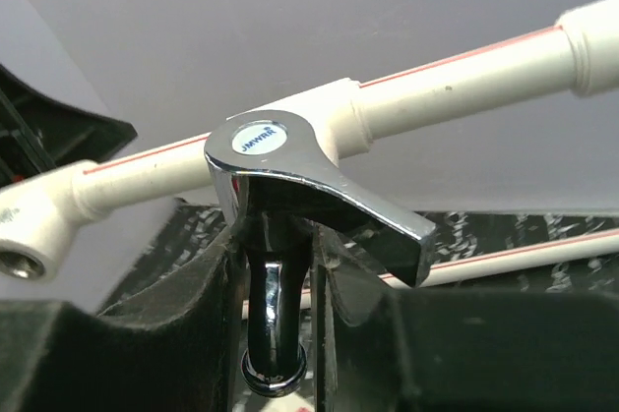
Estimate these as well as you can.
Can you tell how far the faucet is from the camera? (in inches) 4.0
